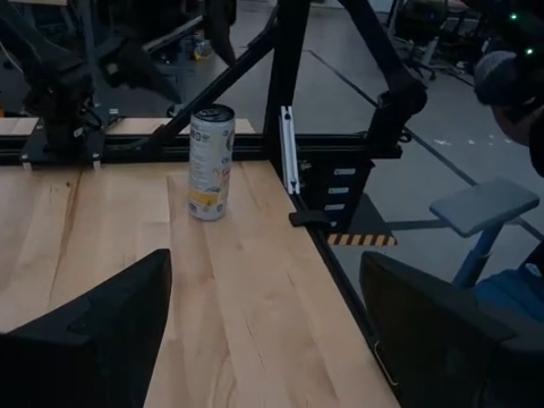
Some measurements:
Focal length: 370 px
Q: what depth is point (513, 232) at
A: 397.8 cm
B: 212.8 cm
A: B
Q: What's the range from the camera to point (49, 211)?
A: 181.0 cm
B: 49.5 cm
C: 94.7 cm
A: B
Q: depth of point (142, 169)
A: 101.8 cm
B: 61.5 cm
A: B
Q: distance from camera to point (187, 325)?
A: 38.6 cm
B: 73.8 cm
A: A
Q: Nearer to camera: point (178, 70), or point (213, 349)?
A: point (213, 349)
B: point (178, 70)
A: A
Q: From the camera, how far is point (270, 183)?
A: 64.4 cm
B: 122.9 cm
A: A
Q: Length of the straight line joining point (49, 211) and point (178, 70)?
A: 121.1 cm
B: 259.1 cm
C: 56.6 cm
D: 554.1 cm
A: B
